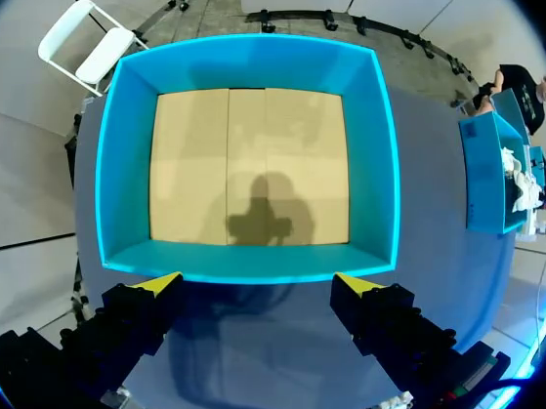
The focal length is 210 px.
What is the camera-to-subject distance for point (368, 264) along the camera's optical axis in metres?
0.232

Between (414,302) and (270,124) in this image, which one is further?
(414,302)

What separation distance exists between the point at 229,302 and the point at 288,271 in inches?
7.38

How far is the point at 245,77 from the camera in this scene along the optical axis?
29.6cm

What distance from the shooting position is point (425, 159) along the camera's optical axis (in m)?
0.366

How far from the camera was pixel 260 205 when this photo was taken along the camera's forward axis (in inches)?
13.34

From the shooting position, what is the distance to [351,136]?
0.325m

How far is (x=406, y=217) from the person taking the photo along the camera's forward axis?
365 millimetres

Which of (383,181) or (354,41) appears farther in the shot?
(354,41)

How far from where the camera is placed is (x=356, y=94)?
0.932 feet

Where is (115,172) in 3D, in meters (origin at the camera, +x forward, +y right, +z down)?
(0.222, -0.216, -0.043)

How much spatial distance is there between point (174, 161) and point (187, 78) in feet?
0.487

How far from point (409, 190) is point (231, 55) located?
0.412m

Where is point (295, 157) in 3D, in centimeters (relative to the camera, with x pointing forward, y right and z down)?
(34.0, 3.8, -7.8)

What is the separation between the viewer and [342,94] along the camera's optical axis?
33.6cm

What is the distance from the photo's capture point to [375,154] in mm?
255

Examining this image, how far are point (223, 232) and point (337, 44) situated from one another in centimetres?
33.6

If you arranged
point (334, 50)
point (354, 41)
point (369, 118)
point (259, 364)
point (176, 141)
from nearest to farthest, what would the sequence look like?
1. point (334, 50)
2. point (369, 118)
3. point (176, 141)
4. point (259, 364)
5. point (354, 41)

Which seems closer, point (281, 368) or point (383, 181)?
point (383, 181)

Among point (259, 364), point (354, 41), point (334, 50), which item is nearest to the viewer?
point (334, 50)

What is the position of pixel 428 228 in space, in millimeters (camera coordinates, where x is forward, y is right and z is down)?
(372, 356, 58)

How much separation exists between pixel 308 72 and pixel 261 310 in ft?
1.383
